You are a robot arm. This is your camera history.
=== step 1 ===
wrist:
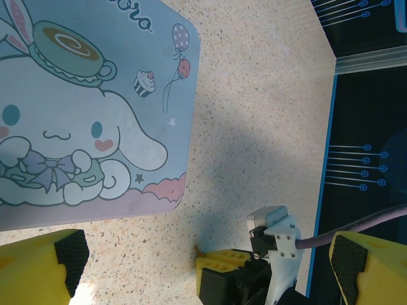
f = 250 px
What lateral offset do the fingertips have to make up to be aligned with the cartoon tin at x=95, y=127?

Left 5.5 cm

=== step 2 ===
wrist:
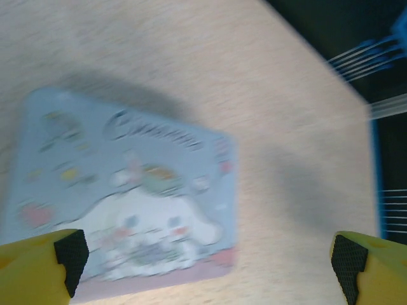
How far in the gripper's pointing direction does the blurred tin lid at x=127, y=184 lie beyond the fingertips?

About 7.6 cm

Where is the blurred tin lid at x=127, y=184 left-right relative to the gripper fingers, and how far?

Left 5.6 cm

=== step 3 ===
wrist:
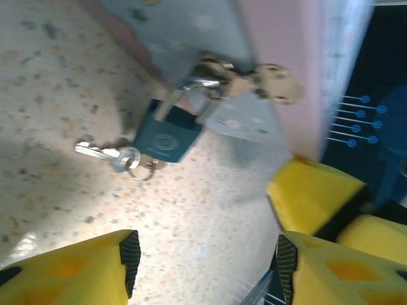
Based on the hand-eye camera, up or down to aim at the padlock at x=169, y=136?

Up

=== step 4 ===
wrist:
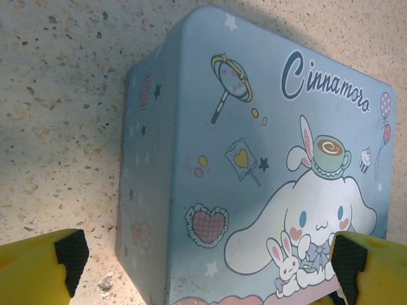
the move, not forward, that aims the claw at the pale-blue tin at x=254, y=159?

Right 1.9 cm, up 2.4 cm

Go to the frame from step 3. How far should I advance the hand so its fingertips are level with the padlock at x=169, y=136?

About 3.2 cm

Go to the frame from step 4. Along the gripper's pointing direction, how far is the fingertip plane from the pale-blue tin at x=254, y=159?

About 2.2 cm

